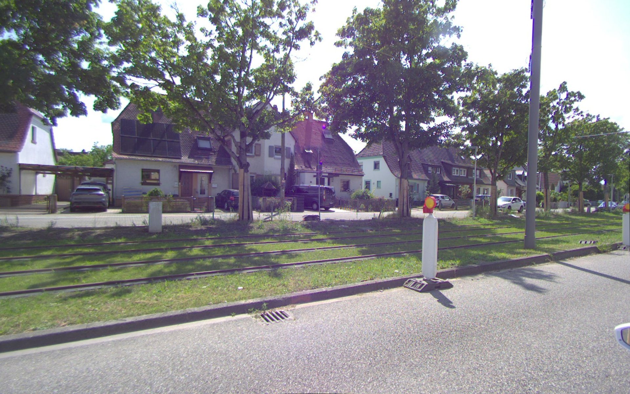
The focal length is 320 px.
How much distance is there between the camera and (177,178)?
25821 mm

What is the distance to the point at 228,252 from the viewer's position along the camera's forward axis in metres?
7.91

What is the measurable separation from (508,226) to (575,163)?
2881cm

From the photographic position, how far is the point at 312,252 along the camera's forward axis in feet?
27.5

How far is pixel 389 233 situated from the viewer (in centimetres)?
1265

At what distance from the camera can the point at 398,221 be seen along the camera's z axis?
677 inches

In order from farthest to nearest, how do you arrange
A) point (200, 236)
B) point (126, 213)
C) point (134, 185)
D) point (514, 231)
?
1. point (134, 185)
2. point (126, 213)
3. point (514, 231)
4. point (200, 236)

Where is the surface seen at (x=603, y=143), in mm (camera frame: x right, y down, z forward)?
(30872, -5795, 34827)

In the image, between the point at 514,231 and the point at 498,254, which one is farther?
the point at 514,231

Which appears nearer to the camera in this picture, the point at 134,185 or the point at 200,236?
the point at 200,236

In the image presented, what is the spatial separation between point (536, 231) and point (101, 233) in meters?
17.1

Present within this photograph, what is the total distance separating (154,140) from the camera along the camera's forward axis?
25691 millimetres

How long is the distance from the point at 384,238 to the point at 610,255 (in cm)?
620

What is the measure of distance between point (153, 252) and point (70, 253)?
174 cm

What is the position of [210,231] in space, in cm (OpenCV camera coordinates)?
(-384, 113, 1162)

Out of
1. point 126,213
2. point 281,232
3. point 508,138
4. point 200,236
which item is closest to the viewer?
point 200,236

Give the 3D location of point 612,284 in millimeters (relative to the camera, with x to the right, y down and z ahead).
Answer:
(5360, 1488, 5866)

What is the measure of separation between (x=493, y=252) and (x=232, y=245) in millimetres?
6940

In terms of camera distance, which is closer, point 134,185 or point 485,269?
point 485,269

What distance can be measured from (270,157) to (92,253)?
2300 centimetres

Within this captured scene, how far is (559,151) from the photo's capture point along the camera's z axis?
39189 mm

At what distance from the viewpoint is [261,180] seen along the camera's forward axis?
88.5ft

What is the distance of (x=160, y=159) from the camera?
25.0 meters
